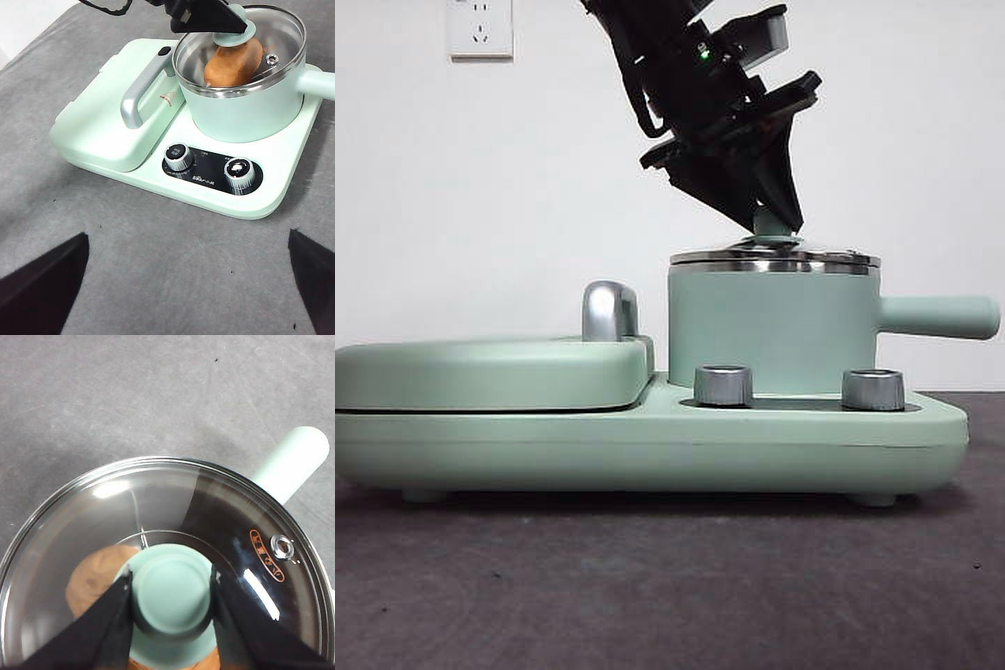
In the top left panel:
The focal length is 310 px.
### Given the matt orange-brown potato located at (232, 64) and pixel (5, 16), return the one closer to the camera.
the matt orange-brown potato located at (232, 64)

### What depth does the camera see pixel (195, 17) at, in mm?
340 mm

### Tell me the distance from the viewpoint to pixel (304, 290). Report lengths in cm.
10.5 cm

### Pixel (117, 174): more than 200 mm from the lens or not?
yes

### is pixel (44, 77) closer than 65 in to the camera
yes

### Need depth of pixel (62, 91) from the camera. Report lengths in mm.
713 mm

